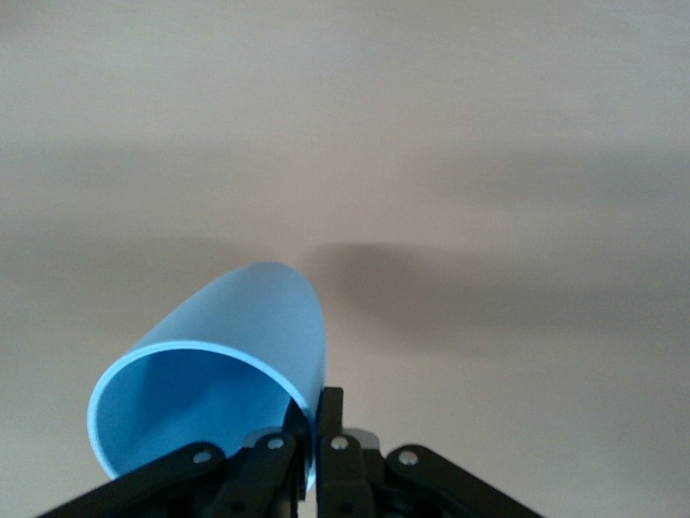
Between pixel (425,500) and pixel (467,48), the one that comes first in depth is pixel (425,500).
Between pixel (568,328) and pixel (288,422), the one that comes first in depth is pixel (288,422).
In this image, the depth of pixel (102,212) is roughly 31.0 cm.
From where the picture was taken, pixel (331,328) is about 32.6 cm away.
Pixel (601,403) is at a depth of 32.2 cm.
